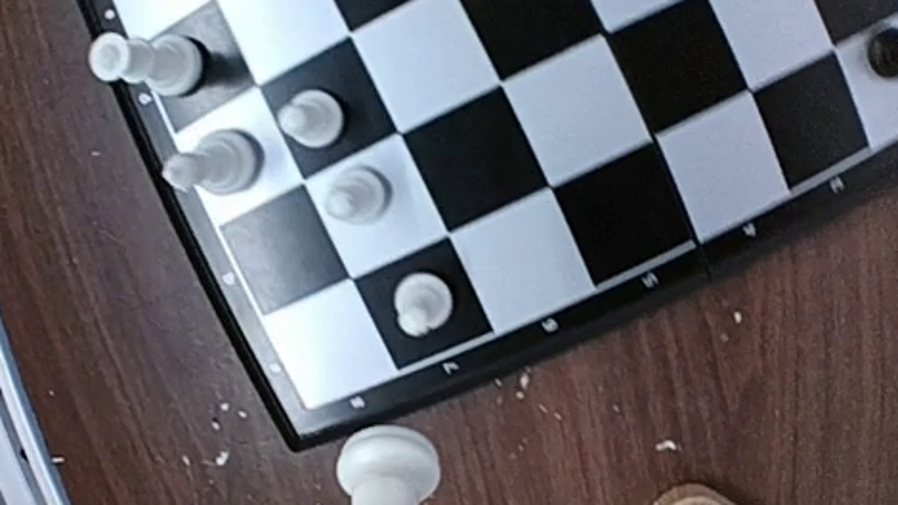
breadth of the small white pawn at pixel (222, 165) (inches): 0.7
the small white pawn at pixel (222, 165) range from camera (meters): 0.180
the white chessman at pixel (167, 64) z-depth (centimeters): 17.8
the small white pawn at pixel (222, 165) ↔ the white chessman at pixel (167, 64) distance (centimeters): 3.4
